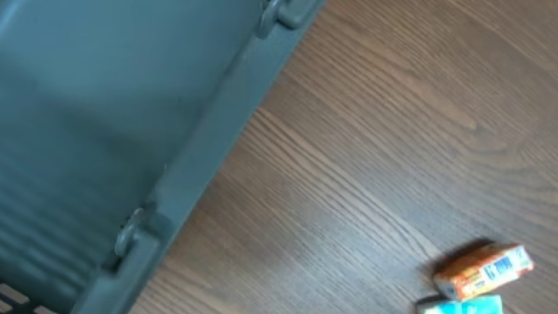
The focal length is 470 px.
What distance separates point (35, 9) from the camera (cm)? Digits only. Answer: 43.6
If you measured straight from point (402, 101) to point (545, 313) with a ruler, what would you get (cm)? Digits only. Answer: 25.5
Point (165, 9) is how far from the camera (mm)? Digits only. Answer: 439
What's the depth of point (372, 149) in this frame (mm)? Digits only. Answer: 450
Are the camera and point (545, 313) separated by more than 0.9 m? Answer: No.
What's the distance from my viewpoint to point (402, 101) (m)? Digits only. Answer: 0.456
